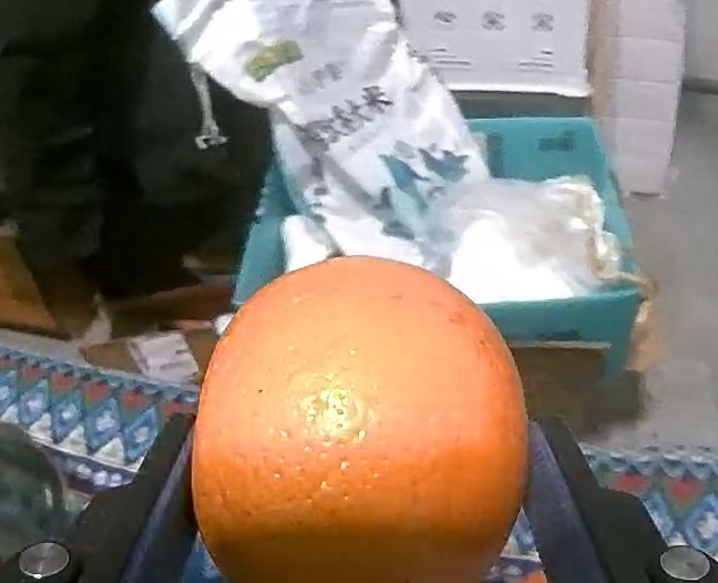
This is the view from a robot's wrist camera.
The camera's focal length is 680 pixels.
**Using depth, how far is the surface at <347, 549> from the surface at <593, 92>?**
734 mm.

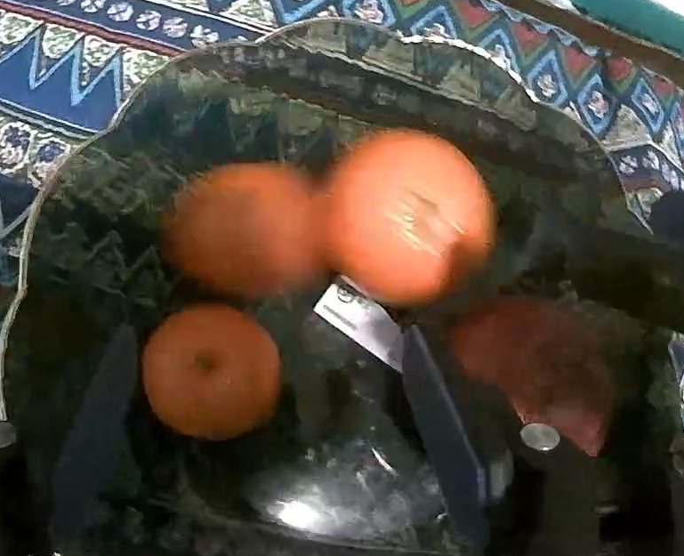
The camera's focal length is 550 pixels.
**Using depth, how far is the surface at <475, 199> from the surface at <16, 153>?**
180 mm.

